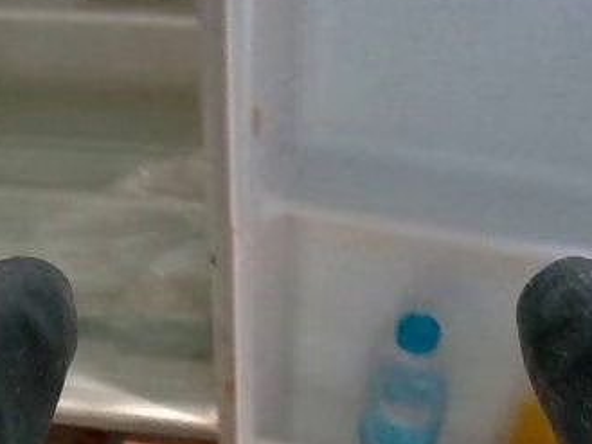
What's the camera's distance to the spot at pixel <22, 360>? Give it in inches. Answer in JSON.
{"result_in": 3.1}
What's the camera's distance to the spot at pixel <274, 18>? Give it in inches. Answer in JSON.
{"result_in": 15.5}
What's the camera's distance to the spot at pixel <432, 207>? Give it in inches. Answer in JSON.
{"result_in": 16.9}
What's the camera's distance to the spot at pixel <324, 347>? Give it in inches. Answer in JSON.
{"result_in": 21.6}
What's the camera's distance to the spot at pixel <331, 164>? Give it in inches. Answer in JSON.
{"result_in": 17.5}
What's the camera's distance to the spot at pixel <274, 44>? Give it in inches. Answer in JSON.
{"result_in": 15.8}
